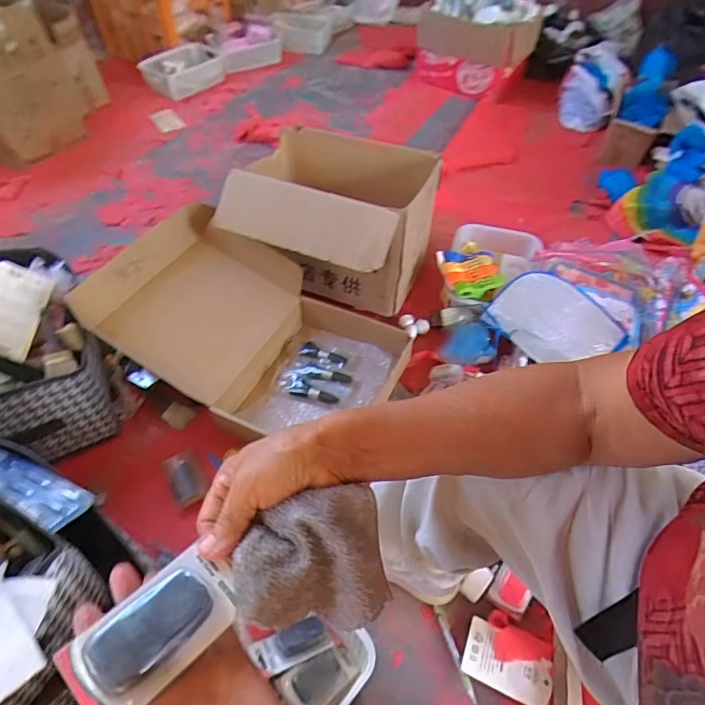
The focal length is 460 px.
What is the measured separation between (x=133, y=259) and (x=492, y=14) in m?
1.893

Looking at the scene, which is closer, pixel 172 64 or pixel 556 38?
pixel 172 64

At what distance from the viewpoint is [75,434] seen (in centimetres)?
81.6

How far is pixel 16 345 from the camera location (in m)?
0.774

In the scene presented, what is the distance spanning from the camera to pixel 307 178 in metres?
1.189

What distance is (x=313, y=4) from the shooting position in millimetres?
1993

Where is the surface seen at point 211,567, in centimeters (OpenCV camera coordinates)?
(-9.1, 14.0, 29.9)

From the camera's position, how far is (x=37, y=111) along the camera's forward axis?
4.488ft

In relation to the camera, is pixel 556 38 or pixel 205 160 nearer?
pixel 205 160

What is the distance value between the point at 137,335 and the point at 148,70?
1.292 metres

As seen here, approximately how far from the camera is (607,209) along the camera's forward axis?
1.400 metres

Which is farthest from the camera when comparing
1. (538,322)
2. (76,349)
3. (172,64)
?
(172,64)

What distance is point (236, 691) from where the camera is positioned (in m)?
0.267

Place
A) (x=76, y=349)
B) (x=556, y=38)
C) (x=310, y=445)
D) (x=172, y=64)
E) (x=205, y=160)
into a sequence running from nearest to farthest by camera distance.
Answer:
1. (x=310, y=445)
2. (x=76, y=349)
3. (x=205, y=160)
4. (x=172, y=64)
5. (x=556, y=38)

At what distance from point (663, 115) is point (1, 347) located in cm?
190.6

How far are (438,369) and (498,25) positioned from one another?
1.786m

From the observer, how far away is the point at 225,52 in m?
1.824

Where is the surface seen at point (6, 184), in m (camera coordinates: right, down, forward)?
(-1.002, -0.485, 1.329)

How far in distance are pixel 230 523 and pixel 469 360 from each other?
770mm

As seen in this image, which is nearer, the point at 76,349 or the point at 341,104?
the point at 76,349

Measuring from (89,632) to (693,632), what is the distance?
31.9 centimetres

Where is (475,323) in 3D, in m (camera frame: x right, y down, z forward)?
(0.268, -0.062, 1.000)

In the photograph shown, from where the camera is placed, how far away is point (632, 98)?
1.556 m
